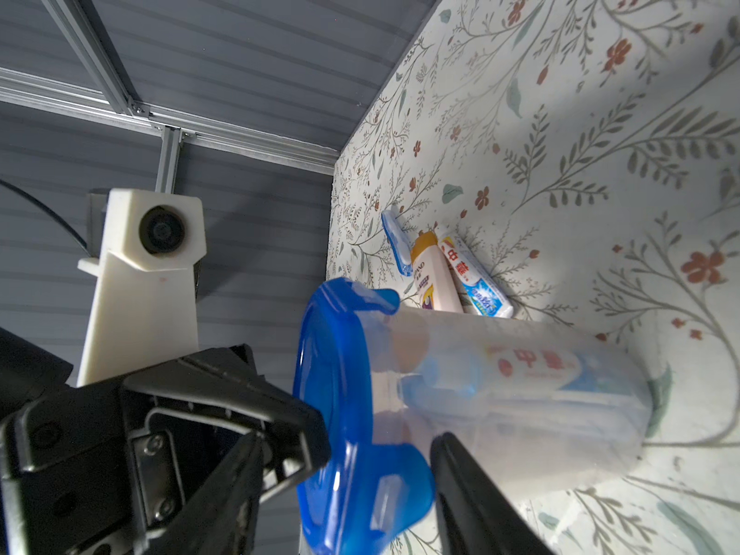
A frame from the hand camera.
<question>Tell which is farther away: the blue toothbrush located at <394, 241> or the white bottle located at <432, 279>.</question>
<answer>blue toothbrush</answer>
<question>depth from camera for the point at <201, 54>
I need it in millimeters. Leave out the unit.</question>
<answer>500</answer>
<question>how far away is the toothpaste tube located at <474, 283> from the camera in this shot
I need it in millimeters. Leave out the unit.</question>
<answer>240</answer>
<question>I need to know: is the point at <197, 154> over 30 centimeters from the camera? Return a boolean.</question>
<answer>True</answer>
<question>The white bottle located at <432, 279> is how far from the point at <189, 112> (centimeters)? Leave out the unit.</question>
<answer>68.4</answer>
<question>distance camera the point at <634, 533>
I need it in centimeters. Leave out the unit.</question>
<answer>14.9</answer>
